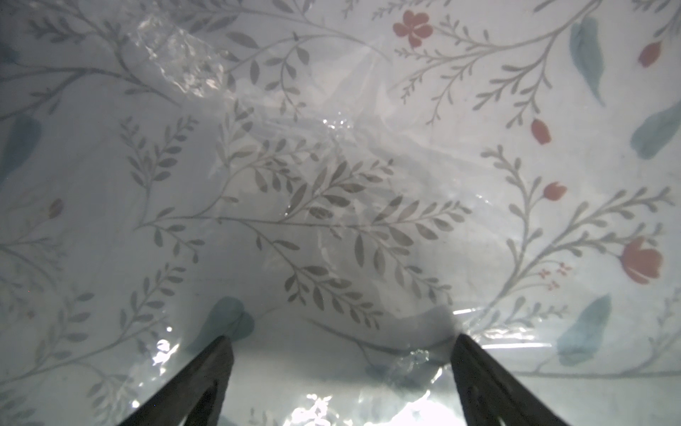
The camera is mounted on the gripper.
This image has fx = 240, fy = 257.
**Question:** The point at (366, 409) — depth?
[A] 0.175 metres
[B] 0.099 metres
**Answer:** B

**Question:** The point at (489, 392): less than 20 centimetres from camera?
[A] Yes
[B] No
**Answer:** A

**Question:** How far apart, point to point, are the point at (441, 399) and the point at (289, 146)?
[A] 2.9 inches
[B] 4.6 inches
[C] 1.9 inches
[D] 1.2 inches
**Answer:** B

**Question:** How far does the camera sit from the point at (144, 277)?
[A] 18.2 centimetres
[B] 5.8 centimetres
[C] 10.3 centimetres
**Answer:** C

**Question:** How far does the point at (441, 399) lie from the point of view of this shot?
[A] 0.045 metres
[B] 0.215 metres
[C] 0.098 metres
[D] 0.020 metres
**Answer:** C

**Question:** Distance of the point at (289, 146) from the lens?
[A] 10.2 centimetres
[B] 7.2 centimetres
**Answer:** A

